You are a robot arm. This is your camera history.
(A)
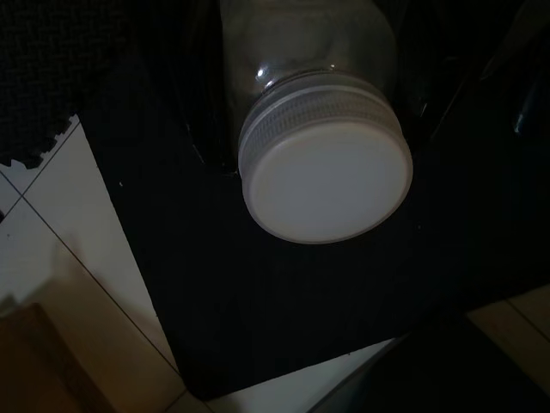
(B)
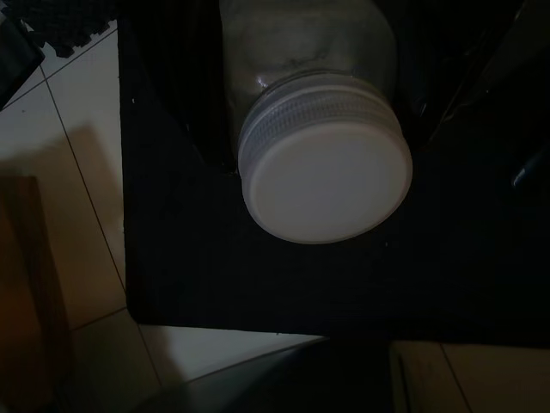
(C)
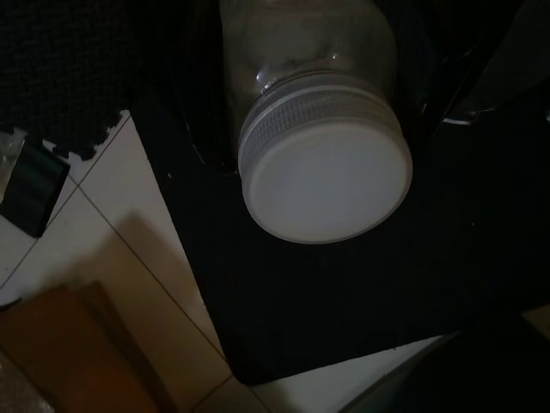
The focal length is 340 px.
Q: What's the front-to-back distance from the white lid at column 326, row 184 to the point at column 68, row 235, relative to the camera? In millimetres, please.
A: 815 mm
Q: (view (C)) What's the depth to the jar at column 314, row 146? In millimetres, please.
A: 61 mm
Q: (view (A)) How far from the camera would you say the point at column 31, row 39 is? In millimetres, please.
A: 619 mm
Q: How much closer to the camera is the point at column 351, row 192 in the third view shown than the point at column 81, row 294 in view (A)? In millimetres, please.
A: 718 mm
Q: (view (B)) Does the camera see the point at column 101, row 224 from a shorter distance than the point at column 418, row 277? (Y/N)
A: N
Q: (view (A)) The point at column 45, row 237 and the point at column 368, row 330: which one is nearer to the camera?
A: the point at column 368, row 330
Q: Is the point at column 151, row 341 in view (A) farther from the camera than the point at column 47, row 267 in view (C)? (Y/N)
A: N
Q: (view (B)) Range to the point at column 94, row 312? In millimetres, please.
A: 821 mm
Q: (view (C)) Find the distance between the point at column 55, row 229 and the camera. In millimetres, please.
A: 891 mm
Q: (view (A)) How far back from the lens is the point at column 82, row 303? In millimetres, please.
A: 789 mm
